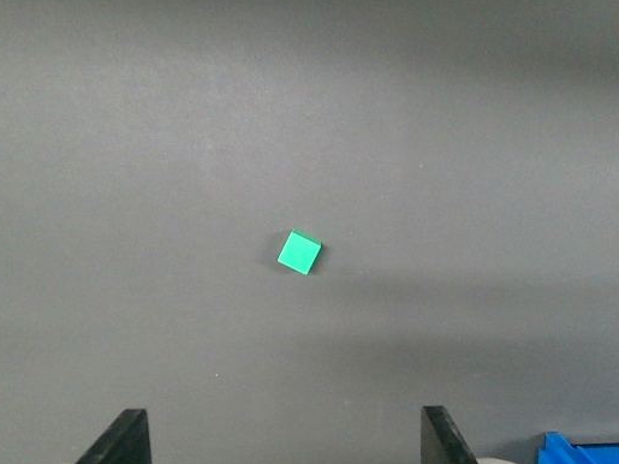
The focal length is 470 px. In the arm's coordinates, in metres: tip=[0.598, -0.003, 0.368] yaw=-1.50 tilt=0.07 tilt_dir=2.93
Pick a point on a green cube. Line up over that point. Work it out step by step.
Green cube: at (299, 253)
Spot straight below the gripper: (313, 267)
Gap right in the picture ≈ -0.014 m
Gap up in the picture ≈ 0.021 m
Picture right, in the arm's axes = (cos(yaw), sin(yaw)) = (cos(-1.50), sin(-1.50)) = (0.071, -0.997)
Picture up, in the arm's axes = (-sin(yaw), cos(yaw)) = (0.997, 0.071)
Move = gap right · picture right + gap up · picture up = -0.014 · (0.071, -0.997) + 0.021 · (0.997, 0.071) = (0.020, 0.015) m
New position = tip + move = (0.598, -0.003) + (0.020, 0.015) = (0.618, 0.012) m
Distance to move = √(0.020² + 0.015²) = 0.025 m
Lined up before the move (within 0.02 m)? 0.025 ≥ 0.02, so no
